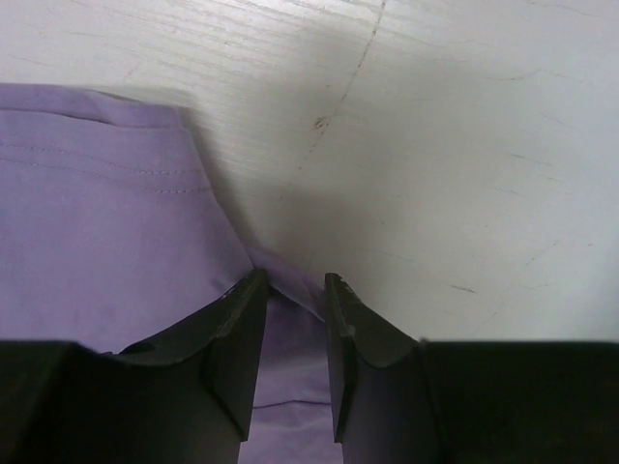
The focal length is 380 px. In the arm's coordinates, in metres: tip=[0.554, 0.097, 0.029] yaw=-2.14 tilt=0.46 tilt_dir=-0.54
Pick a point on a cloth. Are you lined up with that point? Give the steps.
Cloth: at (119, 242)
Going straight down, the gripper lands at: (295, 264)
Offset right in the image: about -0.071 m
Offset up in the image: about 0.011 m
Image right, in the arm's axes = (cos(yaw), sin(yaw)) = (cos(-2.14), sin(-2.14)) = (-0.539, -0.842)
Image up, in the arm's axes = (-sin(yaw), cos(yaw)) = (0.842, -0.539)
Move = offset right * image right + offset up * image up = -0.071 * (-0.539, -0.842) + 0.011 * (0.842, -0.539) = (0.048, 0.054) m
New position = tip + move = (0.554, 0.097) + (0.048, 0.054) = (0.602, 0.151) m
Length of the move = sqrt(0.048^2 + 0.054^2) = 0.072 m
Lined up (within 0.02 m)? 0.072 >= 0.02, so no
